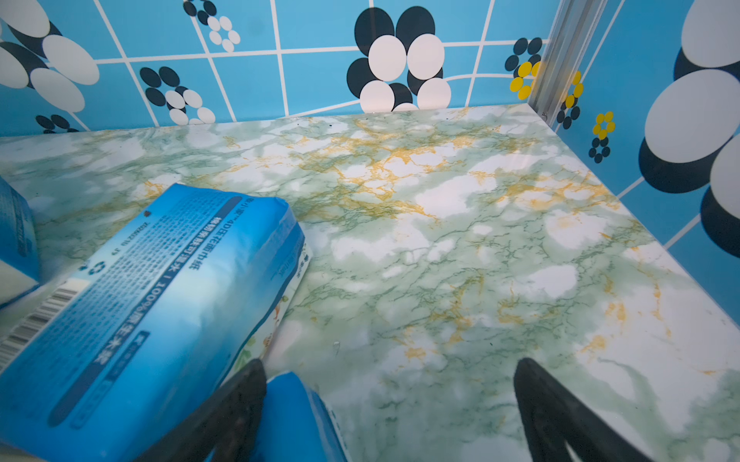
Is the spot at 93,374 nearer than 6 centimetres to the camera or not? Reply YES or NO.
NO
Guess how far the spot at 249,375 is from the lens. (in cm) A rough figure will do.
8 centimetres
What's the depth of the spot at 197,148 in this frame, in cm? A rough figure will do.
33 centimetres
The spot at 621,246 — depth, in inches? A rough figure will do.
9 inches
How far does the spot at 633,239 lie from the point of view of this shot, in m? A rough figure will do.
0.23 metres
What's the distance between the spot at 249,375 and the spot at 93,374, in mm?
69 millimetres
